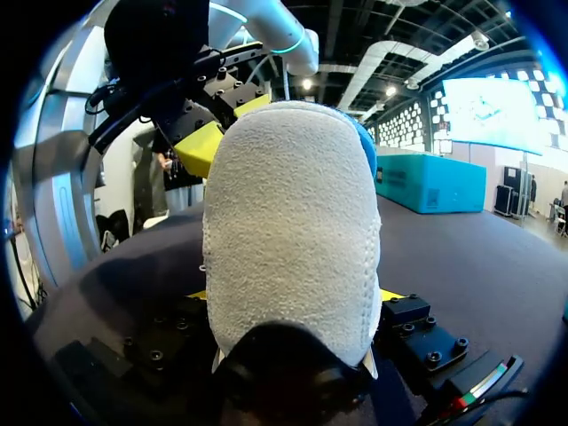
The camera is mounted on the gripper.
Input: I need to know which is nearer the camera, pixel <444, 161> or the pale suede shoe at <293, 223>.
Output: pale suede shoe at <293, 223>
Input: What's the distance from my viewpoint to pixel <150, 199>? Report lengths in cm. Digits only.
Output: 210.4
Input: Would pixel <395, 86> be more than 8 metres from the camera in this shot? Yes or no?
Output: no
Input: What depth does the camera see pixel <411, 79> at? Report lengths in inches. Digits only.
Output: 140.7
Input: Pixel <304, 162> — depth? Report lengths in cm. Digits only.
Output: 6.1
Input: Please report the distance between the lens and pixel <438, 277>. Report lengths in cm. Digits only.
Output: 15.0
